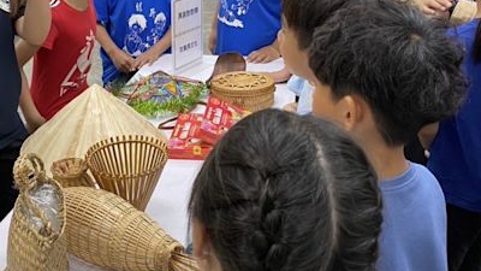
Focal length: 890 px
Let's figure out how wide the woven fish trap located at (x=129, y=166) is. [m]
Answer: 0.20
How far is the conical bamboo hat from me, looking through this camera? [m]
Answer: 2.39
The woven fish trap located at (x=129, y=166) and the child with dark hair located at (x=66, y=24): which one is nearer to the camera?
Answer: woven fish trap
The white sign stand — depth? [m]
Answer: 3.35
